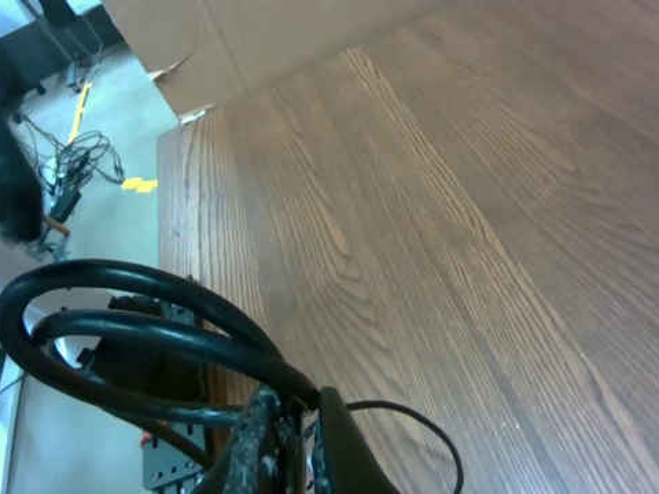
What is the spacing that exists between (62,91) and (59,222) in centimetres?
177.1

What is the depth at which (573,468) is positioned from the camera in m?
0.364

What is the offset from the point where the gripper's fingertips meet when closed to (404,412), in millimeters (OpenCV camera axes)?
(75, 122, 331)

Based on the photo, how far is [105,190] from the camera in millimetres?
2391

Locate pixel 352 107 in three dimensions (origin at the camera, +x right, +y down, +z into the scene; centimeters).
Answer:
(3.7, -22.9, 73.3)

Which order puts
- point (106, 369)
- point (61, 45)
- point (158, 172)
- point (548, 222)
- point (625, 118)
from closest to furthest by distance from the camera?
point (106, 369) < point (548, 222) < point (625, 118) < point (158, 172) < point (61, 45)

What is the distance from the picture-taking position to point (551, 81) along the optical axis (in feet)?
2.075

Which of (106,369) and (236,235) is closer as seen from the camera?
(106,369)

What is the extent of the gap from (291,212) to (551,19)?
1.701 feet

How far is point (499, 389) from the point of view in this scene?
41.5 centimetres

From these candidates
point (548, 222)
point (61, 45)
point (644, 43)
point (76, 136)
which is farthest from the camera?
point (61, 45)

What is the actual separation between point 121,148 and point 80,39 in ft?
5.286

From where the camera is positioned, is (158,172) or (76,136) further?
(76,136)

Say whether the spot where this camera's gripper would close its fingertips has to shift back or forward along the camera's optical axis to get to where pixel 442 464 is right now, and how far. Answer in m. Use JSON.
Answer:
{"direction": "forward", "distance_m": 0.296}

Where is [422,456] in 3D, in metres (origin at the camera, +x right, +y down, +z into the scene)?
(0.082, 0.186, 0.399)

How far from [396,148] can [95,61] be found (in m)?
3.871

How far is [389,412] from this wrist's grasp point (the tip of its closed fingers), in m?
0.362

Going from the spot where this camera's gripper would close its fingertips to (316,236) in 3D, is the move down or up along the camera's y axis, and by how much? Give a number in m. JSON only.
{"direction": "up", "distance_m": 0.048}

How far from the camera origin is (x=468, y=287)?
48.3 centimetres

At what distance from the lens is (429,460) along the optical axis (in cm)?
39.6

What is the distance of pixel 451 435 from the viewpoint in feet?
1.320

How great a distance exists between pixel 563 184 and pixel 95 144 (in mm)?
2879

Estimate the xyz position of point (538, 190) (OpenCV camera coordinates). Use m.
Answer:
(0.245, -0.067, 0.531)

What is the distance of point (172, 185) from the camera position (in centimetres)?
75.3

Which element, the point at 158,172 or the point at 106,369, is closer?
the point at 106,369

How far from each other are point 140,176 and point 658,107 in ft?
7.601

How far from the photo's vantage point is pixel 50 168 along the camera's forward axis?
2.714m
